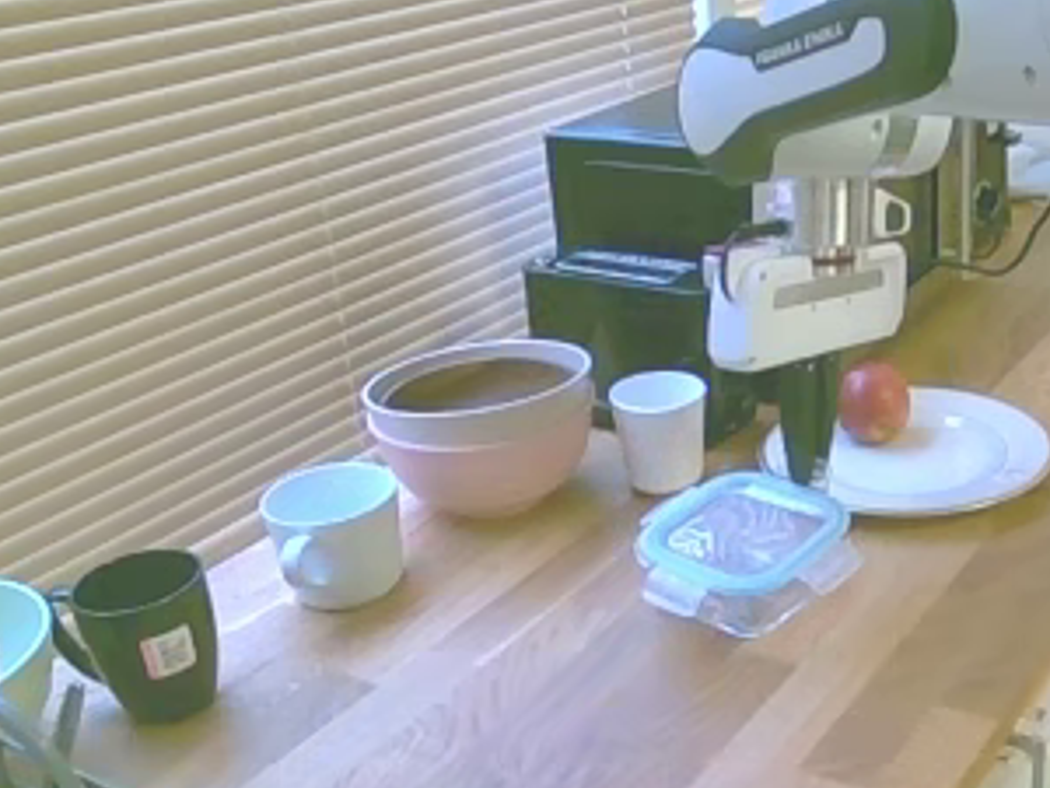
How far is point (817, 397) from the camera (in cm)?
100.5
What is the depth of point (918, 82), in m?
0.679
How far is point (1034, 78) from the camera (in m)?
0.652
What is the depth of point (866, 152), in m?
0.844
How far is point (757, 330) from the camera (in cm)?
92.7
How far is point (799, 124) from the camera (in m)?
0.759
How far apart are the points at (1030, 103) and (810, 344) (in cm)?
33.2
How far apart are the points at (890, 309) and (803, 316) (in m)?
0.110
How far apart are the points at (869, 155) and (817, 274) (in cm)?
13.4
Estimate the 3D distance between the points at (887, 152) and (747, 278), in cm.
12.6
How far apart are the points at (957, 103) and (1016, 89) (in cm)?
3.4
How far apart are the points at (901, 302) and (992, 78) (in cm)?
39.3
